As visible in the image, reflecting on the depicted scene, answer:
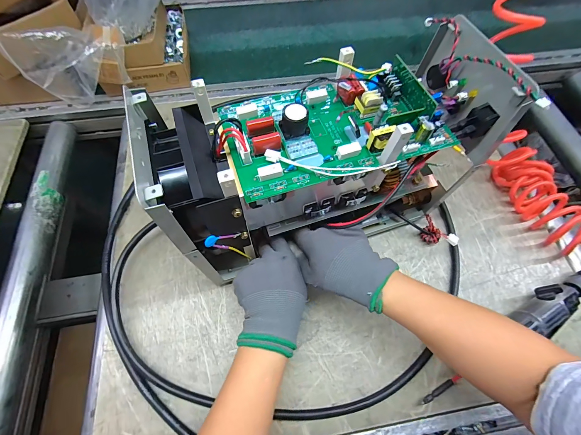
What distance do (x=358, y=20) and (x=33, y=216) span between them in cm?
83.1

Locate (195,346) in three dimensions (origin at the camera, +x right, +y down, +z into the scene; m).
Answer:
(-0.129, 0.175, 0.370)

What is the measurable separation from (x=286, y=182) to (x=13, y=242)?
50.9cm

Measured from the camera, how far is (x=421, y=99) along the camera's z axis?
0.283 metres

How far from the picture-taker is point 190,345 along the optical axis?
37.1 centimetres

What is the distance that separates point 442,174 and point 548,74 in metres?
0.538

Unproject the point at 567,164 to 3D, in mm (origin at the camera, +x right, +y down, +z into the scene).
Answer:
(579, -111, 576)

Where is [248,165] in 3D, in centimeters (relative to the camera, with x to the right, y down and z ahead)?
(-4.0, -5.0, 26.6)

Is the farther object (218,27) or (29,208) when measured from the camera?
(218,27)

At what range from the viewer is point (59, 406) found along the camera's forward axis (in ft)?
2.011

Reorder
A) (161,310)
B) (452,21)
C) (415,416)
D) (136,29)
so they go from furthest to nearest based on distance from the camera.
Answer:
(136,29) → (161,310) → (415,416) → (452,21)

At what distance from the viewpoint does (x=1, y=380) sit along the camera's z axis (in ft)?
1.194

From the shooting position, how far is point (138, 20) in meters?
0.536

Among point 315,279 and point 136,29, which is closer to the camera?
point 315,279

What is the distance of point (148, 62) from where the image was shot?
0.530 m

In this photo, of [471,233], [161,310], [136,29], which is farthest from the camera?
[136,29]

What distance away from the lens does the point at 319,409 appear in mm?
338

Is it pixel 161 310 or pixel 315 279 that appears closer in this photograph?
pixel 315 279

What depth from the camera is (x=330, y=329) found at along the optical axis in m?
0.381

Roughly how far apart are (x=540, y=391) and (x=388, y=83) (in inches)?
12.91

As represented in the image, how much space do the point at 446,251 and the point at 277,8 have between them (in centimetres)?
71.9

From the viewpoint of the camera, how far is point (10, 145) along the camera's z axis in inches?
20.41

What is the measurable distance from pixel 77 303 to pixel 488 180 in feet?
2.925
